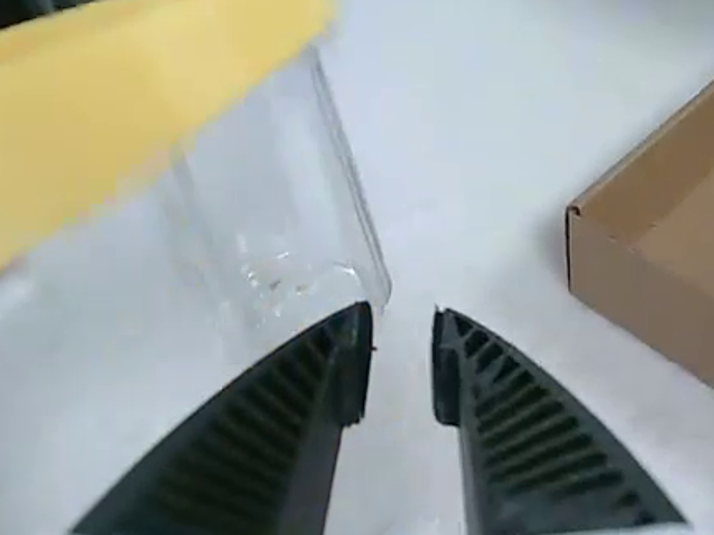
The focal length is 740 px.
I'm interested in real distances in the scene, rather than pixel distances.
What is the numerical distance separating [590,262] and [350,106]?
191 mm

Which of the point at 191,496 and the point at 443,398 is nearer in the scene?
the point at 191,496

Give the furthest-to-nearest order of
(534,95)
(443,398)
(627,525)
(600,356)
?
(534,95) → (600,356) → (443,398) → (627,525)

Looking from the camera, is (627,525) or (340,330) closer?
(627,525)

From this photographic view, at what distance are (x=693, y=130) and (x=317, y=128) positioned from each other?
199mm

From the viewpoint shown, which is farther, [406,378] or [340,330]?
[406,378]

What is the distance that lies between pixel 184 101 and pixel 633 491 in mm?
79

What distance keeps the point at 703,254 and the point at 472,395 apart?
10.50 inches

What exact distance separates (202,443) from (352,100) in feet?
1.167

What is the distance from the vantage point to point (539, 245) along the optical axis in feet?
1.116

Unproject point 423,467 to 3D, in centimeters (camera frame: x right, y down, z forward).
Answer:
(2.4, 7.3, 27.7)

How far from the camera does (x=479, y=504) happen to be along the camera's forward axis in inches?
3.52

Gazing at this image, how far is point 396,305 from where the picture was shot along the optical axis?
12.92 inches

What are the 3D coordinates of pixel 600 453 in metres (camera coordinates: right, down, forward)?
(0.032, 0.024, 0.096)

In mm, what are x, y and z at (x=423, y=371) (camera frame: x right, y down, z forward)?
(27, 42, 302)

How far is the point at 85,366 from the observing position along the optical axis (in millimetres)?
335

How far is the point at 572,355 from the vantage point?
0.300 metres

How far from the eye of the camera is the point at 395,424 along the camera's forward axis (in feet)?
0.949

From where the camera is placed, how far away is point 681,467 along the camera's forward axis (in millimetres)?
263

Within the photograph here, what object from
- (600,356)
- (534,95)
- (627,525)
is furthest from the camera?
(534,95)

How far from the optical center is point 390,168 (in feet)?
1.278

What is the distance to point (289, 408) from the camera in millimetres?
111

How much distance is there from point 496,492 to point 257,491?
2.9 centimetres
